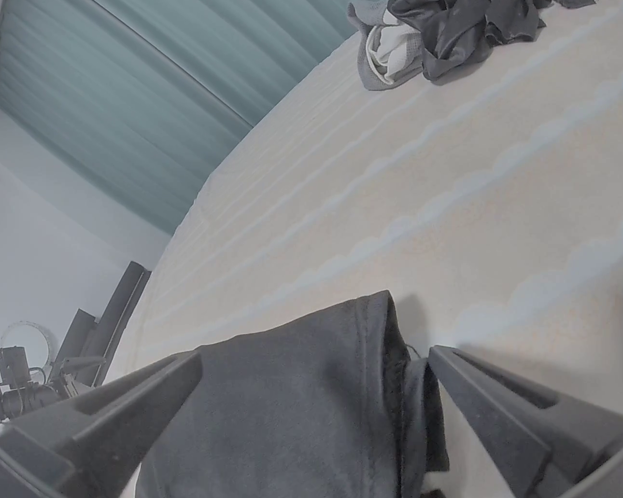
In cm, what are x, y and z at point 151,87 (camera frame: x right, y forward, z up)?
(-107.9, 128.9, 107.0)

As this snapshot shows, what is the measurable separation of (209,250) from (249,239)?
0.600ft

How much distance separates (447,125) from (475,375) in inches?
7.33

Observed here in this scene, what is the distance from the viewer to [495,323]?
93 mm

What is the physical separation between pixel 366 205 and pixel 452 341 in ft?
0.42

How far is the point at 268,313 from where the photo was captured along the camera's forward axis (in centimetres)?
22.3

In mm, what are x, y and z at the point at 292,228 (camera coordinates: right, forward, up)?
(-20, 276, 23)

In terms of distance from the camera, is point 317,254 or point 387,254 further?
point 317,254

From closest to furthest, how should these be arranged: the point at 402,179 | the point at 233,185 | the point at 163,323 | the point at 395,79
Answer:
the point at 402,179 < the point at 395,79 < the point at 163,323 < the point at 233,185

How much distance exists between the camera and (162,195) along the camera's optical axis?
206.1 cm

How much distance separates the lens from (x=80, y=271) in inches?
70.19

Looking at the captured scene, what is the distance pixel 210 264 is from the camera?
1.421 ft

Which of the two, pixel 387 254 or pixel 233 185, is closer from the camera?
pixel 387 254

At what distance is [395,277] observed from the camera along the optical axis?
14.6 cm

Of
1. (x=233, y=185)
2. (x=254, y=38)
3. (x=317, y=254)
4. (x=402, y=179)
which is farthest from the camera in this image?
(x=254, y=38)

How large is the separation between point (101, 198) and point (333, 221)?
2813 mm

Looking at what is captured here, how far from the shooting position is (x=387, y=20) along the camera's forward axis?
221 millimetres

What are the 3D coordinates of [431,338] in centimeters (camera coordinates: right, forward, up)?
(5.8, 11.2, -4.4)

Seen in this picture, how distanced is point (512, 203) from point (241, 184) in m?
0.58

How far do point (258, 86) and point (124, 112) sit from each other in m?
1.08

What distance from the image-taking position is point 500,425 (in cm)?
5.0

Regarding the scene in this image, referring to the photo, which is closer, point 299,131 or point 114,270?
point 299,131

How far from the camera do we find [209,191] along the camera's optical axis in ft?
3.29
